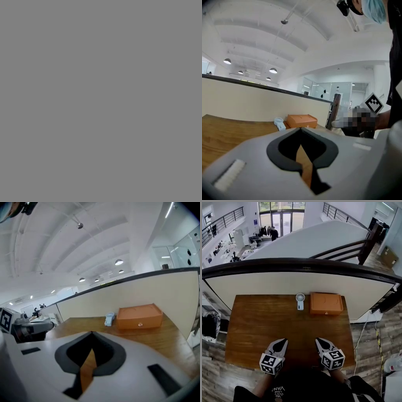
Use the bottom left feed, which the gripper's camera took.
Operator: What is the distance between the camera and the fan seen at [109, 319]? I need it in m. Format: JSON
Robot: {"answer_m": 0.421}
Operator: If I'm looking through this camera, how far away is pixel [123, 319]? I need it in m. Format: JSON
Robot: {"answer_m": 0.304}
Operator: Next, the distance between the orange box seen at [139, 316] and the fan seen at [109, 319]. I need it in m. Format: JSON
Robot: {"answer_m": 0.207}
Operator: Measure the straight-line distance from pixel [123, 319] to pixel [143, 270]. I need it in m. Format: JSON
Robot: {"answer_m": 3.997}
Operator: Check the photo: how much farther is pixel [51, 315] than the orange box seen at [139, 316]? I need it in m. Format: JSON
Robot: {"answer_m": 0.693}
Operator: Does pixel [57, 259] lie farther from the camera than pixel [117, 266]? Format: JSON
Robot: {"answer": false}
